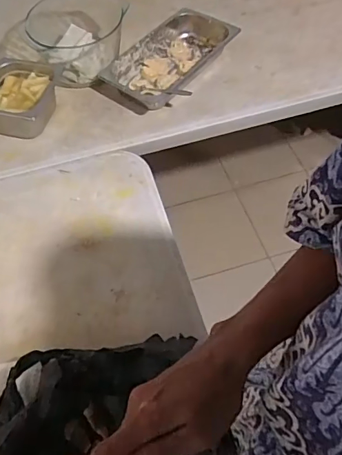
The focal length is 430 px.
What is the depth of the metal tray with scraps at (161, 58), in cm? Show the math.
Opposite edges: (128, 96), (223, 21)
True size ≈ 29.0 cm
Apparent size = √((223 − 128)² + (96 − 21)²) = 121 px
Distance from the camera = focal length × true size / apparent size = 430 × 29.0 / 121 = 103.1 cm
